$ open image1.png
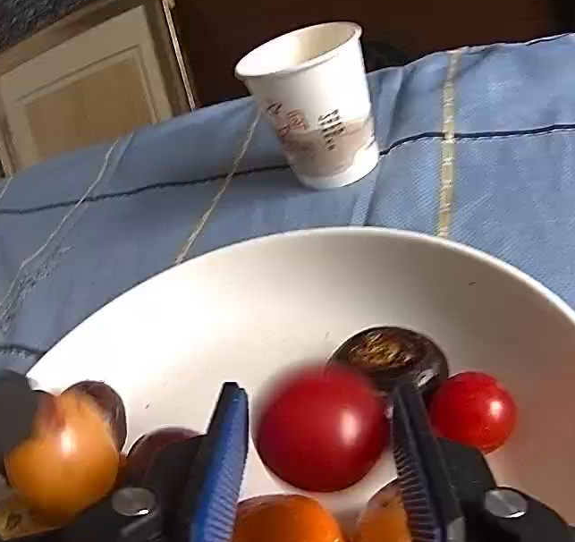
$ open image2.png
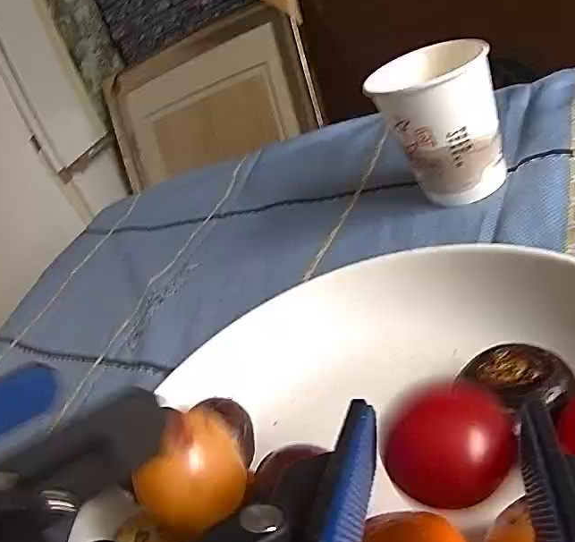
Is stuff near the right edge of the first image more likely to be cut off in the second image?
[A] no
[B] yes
B
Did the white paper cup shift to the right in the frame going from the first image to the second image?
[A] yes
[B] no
A
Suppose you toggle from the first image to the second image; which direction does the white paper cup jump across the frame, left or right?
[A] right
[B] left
A
